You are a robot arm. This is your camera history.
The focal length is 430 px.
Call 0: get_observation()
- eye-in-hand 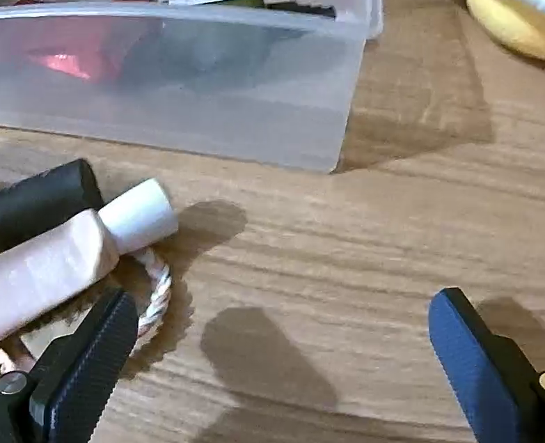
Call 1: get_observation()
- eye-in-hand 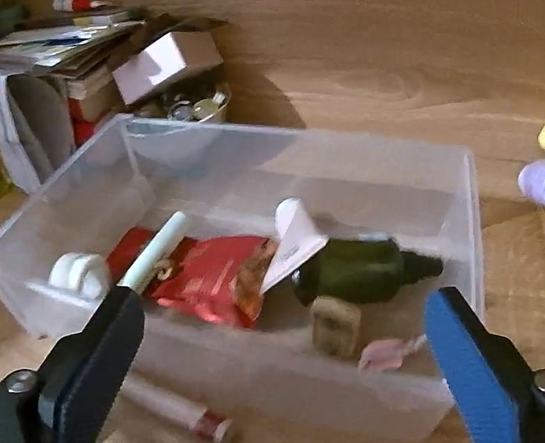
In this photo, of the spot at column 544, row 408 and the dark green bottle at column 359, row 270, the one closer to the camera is the spot at column 544, row 408.
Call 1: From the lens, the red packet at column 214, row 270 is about 25.4 centimetres away.
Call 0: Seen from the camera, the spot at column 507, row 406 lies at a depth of 6.8 centimetres.
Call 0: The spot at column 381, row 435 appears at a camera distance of 12.1 centimetres.
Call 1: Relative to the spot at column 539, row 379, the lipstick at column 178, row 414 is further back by 13.2 centimetres.
